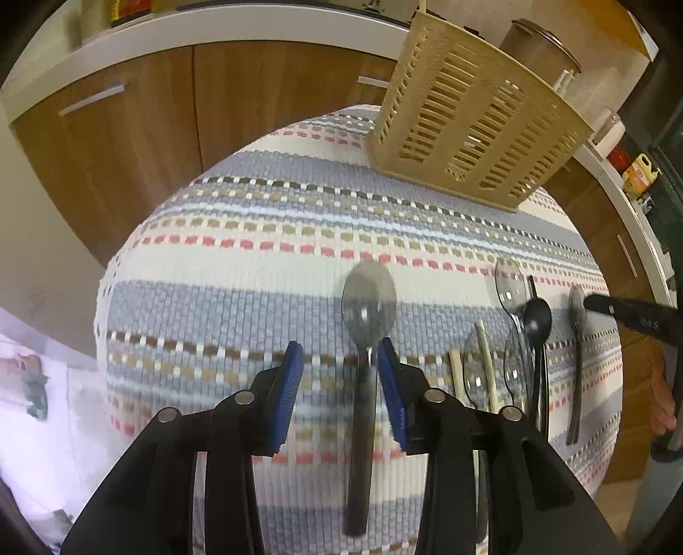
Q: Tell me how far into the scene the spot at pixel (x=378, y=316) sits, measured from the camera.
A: I'd estimate 15.2 cm.
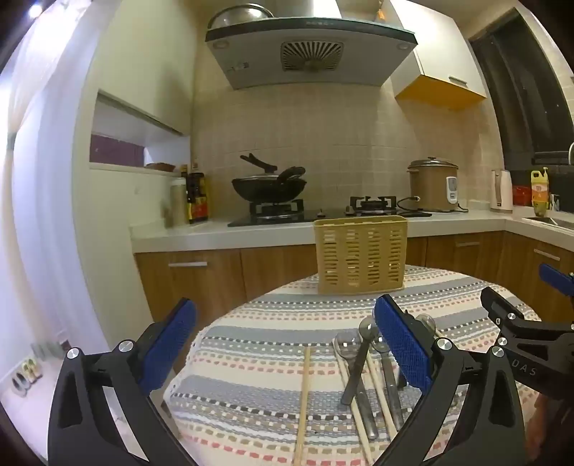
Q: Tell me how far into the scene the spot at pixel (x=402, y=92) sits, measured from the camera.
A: I'd estimate 96.0 cm.
